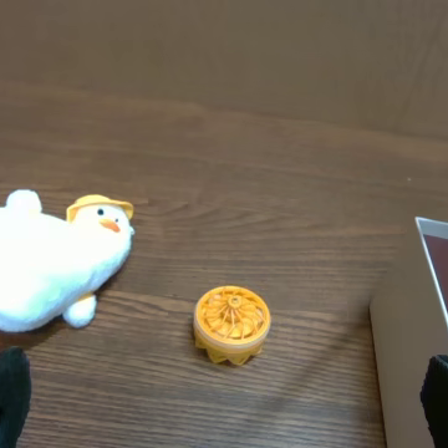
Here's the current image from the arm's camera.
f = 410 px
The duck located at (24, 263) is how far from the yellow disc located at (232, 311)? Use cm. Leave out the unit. 13.3
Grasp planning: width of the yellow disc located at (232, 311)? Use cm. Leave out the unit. 5.0
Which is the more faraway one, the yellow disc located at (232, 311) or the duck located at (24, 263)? yellow disc
